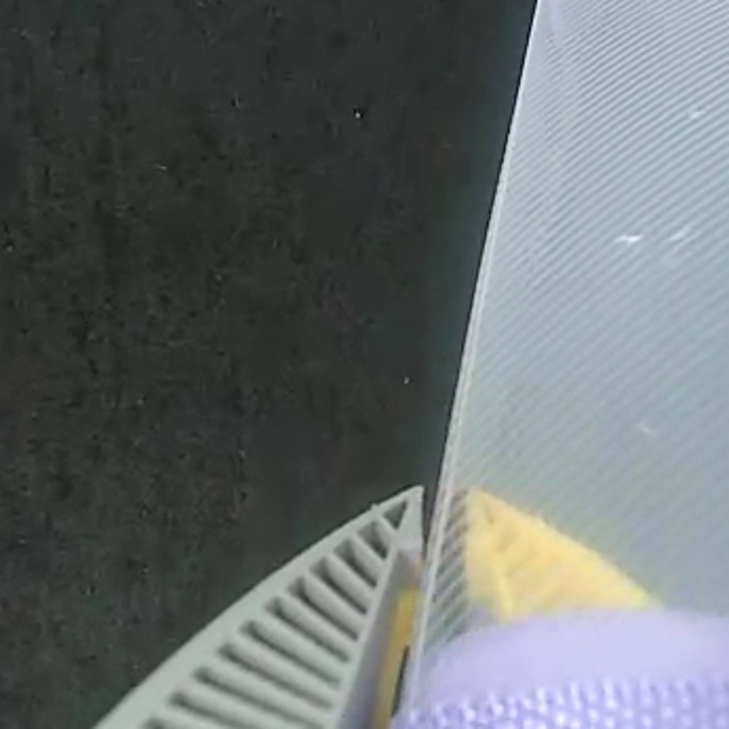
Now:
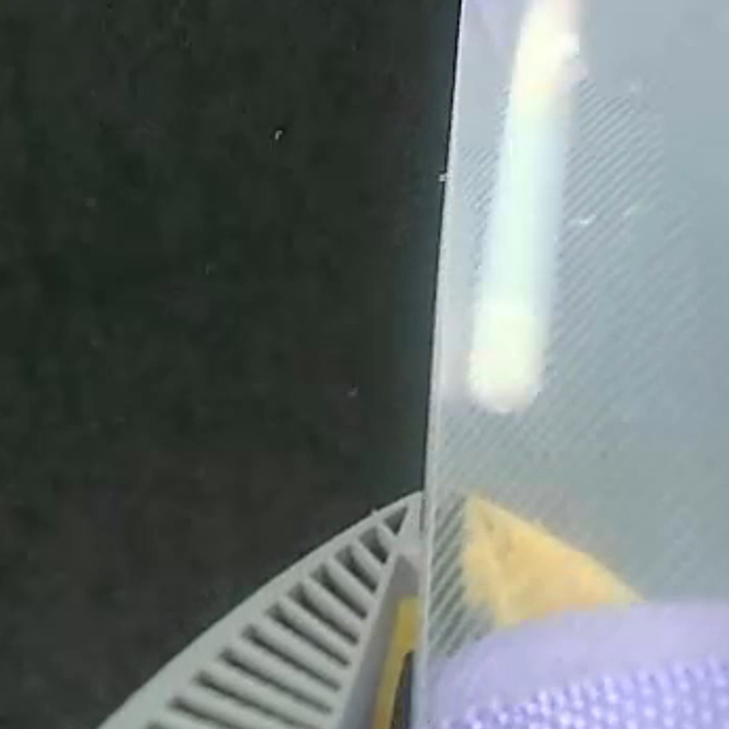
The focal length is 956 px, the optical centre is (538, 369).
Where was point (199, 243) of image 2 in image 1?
[266, 216]
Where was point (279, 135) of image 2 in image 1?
[358, 115]
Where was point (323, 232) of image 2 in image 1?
[392, 215]
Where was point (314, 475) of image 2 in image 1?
[360, 460]
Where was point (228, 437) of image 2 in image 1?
[276, 415]
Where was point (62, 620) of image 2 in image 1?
[84, 593]
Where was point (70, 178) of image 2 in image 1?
[144, 141]
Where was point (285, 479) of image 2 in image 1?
[330, 462]
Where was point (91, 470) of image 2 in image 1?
[132, 439]
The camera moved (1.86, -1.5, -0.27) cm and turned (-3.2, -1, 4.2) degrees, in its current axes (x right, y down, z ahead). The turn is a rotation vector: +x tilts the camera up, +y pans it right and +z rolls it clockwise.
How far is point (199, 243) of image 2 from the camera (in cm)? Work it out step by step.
Same point in image 1: (266, 216)
Lens distortion: small
With the camera's turn undone = (266, 216) rotated by (3.2, 1, -4.2) degrees = (269, 182)
Parallax in x = 269 − 199 = 70 px
Pixels from centre = 269 − 538 = -269 px
Depth = (focal length × move right − pixels from centre × move ahead) / parallax = (956 × 1.86 − (-269) × (-0.27)) / 70 = (1778.16 − 72.63) / 70 = 1705.53 / 70 = 24.4 cm
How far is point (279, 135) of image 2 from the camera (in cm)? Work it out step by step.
Same point in image 1: (358, 115)
Lens distortion: small
With the camera's turn undone = (358, 115) rotated by (3.2, 1, -4.2) degrees = (352, 71)
Parallax in x = 352 − 279 = 73 px
Pixels from centre = 352 − 538 = -186 px
Depth = (focal length × move right − pixels from centre × move ahead) / parallax = (956 × 1.86 − (-186) × (-0.27)) / 73 = (1778.16 − 50.22) / 73 = 1727.94 / 73 = 23.7 cm
